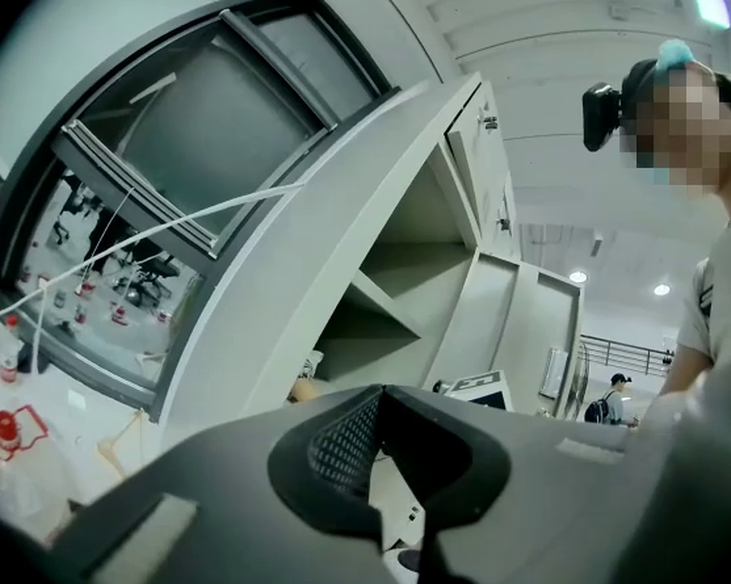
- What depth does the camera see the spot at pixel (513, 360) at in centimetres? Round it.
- 28 centimetres
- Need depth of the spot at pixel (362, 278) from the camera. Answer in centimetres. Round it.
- 26 centimetres
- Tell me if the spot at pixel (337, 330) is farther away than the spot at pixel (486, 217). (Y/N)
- Y
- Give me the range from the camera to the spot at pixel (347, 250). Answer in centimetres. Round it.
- 17 centimetres
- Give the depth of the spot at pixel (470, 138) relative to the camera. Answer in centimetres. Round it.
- 26 centimetres
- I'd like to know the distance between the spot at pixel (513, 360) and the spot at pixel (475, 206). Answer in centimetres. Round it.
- 30 centimetres
